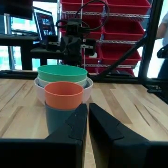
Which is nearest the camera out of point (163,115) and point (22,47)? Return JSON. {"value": "point (163,115)"}
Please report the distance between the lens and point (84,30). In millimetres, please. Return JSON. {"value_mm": 594}
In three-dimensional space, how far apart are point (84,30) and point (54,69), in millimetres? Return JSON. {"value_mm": 210}
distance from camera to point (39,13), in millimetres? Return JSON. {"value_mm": 1191}
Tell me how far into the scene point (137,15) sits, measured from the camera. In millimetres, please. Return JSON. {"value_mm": 2252}
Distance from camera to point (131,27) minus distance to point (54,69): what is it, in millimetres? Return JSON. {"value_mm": 1931}
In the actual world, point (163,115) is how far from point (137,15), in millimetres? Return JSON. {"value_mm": 2121}
